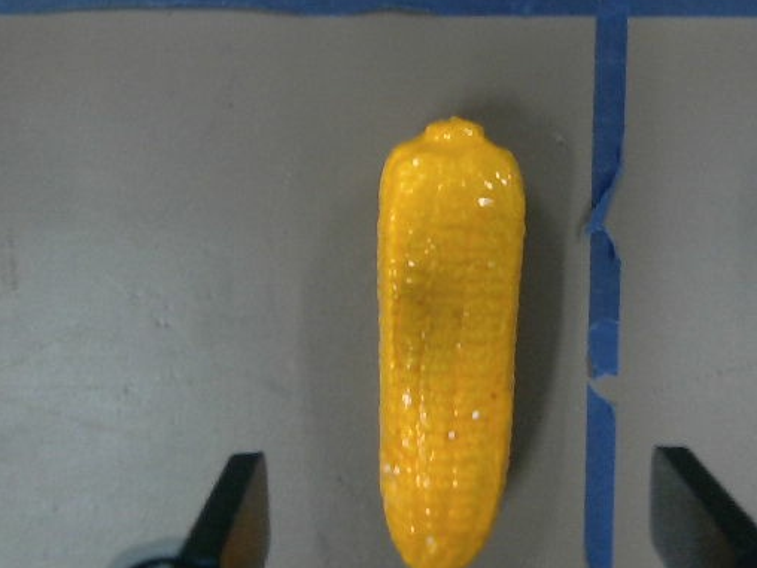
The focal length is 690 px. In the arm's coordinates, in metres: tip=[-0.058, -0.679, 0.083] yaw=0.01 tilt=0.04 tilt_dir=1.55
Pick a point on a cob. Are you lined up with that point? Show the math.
Cob: at (450, 370)
Where the gripper would land: (449, 433)
Error right in the picture ≈ 0.001 m
Error up in the picture ≈ 0.018 m
Picture right, in the arm's axes = (cos(yaw), sin(yaw)) = (cos(0.01), sin(0.01)) = (1.000, 0.010)
Picture up, in the arm's axes = (-sin(yaw), cos(yaw)) = (-0.010, 1.000)
Move = error right × picture right + error up × picture up = 0.001 × (1.000, 0.010) + 0.018 × (-0.010, 1.000) = (0.001, 0.018) m
Target = tip + move = (-0.058, -0.679) + (0.001, 0.018) = (-0.057, -0.661) m
Distance to move = √(0.001² + 0.018²) = 0.018 m
Lined up (within 0.02 m)? 0.018 < 0.02, so yes
